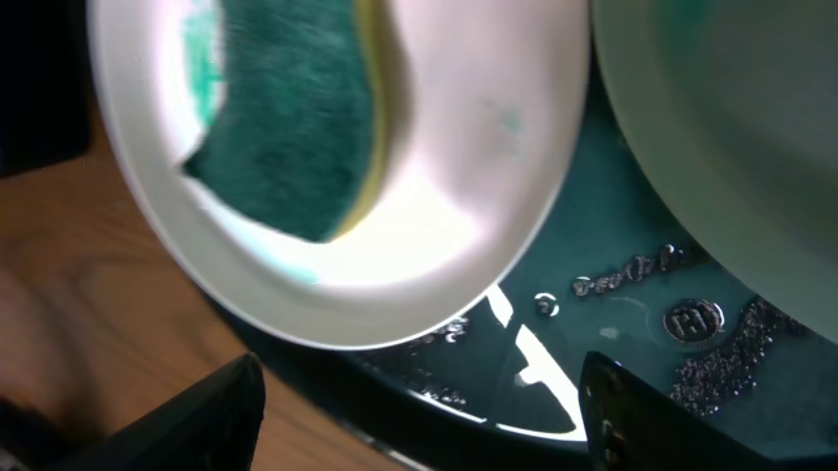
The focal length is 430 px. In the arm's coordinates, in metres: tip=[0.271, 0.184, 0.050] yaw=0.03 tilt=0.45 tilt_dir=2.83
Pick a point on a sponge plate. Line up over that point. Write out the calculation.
Sponge plate: pixel (445, 208)
Where the gripper would land: (474, 310)
Error right in the image ≈ -0.015 m
Error up in the image ≈ 0.028 m
Image right, in the arm's axes = (cos(yaw), sin(yaw)) = (cos(0.03), sin(0.03)) = (1.000, 0.030)
Image up, in the arm's axes = (-sin(yaw), cos(yaw)) = (-0.030, 1.000)
Move = error right × image right + error up × image up = -0.015 × (1.000, 0.030) + 0.028 × (-0.030, 1.000) = (-0.016, 0.028) m
New position = tip + move = (0.271, 0.184) + (-0.016, 0.028) = (0.255, 0.212) m
Length of the move = √((-0.016)² + 0.028²) = 0.032 m
Lined up before the move (within 0.02 m)? 0.032 ≥ 0.02, so no
